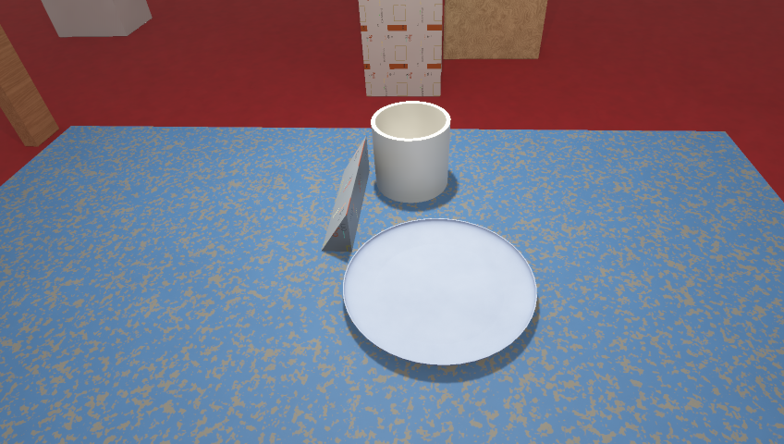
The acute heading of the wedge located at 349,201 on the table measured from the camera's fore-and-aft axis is 7 deg.
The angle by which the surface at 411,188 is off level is 89 deg.
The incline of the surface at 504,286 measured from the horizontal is 8 deg.
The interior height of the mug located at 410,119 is 3 in.
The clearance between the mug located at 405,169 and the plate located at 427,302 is 2 in.
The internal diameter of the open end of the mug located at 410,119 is 3 in.
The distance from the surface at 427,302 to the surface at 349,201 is 5 in.
